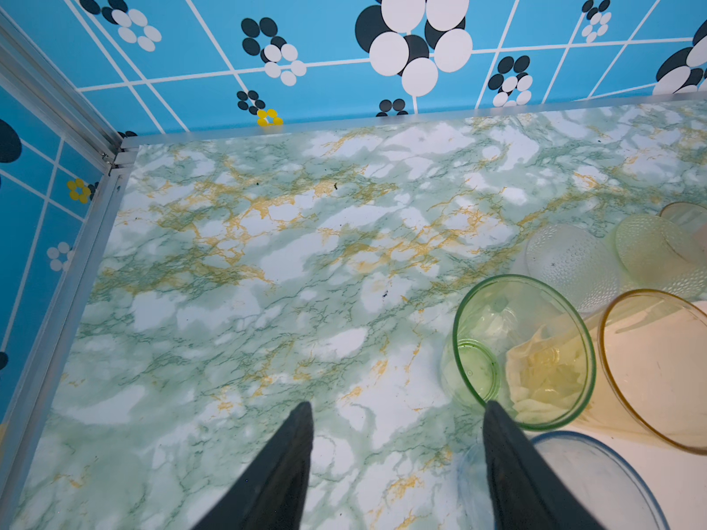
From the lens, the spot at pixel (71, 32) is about 37 centimetres away.
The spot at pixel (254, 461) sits 8 centimetres from the camera.
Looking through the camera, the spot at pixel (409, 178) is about 40 centimetres away.
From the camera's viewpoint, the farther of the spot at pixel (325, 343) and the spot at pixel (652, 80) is the spot at pixel (652, 80).
